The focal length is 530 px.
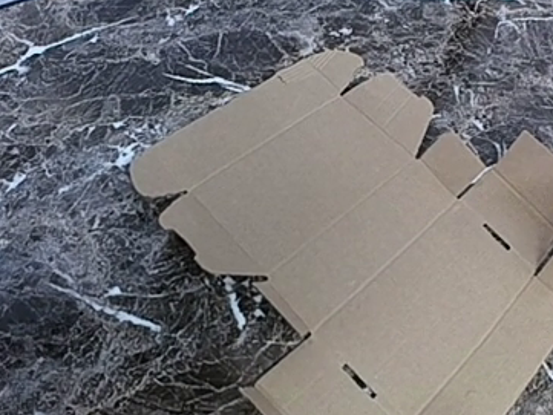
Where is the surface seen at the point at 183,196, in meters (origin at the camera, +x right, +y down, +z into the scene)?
(-0.070, -0.008, 0.390)

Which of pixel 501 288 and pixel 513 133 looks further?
pixel 513 133

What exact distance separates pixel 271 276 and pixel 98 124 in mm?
190

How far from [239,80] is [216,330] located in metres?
0.228

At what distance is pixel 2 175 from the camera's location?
375 mm

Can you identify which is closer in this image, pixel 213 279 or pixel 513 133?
pixel 213 279

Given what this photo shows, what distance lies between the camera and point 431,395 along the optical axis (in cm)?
33.4

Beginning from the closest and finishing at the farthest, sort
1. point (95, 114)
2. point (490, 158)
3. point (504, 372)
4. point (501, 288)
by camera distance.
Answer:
point (504, 372)
point (501, 288)
point (95, 114)
point (490, 158)

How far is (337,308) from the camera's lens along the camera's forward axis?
1.183ft

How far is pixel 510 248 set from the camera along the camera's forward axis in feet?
1.343

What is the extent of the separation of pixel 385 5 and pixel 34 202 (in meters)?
0.423

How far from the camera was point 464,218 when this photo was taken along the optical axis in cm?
41.8

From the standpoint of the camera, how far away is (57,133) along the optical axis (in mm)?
403

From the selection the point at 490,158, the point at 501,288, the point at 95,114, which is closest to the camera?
the point at 501,288

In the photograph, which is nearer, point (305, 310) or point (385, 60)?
point (305, 310)

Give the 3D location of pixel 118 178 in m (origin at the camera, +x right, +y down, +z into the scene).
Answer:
(-0.120, -0.022, 0.389)

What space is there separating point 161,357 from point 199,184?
0.136 metres

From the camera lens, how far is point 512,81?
1.720 ft

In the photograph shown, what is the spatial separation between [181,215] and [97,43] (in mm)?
206

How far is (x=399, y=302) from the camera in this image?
369mm

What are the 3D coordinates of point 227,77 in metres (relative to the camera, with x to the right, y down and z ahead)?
(-0.044, -0.116, 0.459)

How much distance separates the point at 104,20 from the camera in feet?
1.570

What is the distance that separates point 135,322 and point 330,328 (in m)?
0.131
